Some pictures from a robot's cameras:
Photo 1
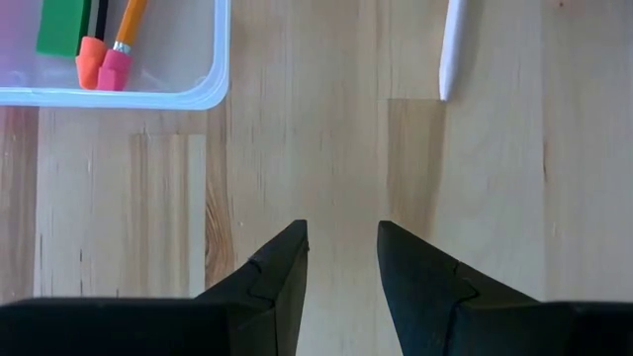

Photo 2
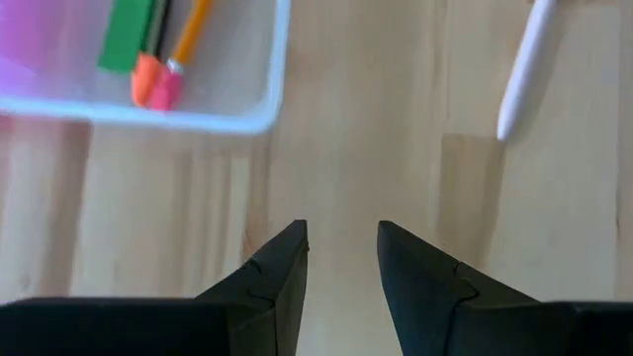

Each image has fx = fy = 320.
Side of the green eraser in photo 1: left.
